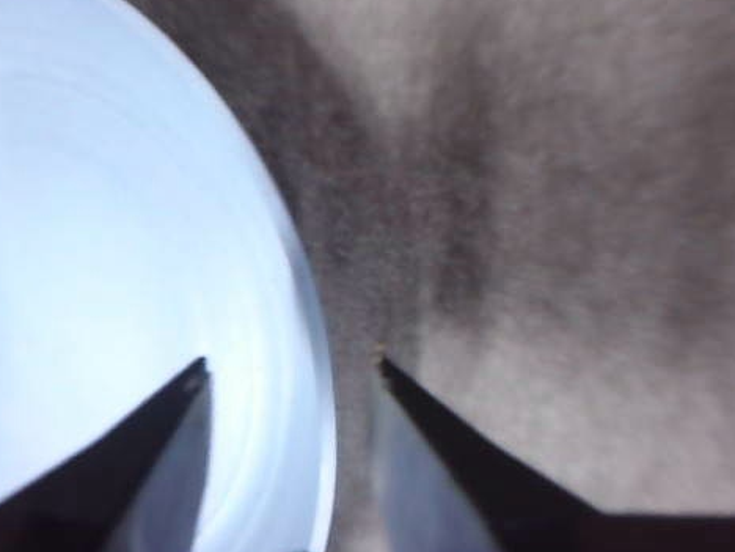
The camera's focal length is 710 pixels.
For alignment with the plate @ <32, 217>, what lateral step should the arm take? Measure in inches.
Roughly 2.7 inches left for the plate @ <32, 217>.
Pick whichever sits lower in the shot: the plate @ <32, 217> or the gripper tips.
The gripper tips are lower in the shot.
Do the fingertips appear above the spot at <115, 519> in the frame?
Yes.
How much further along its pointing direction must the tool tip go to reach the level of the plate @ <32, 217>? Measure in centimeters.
7.3 centimeters.
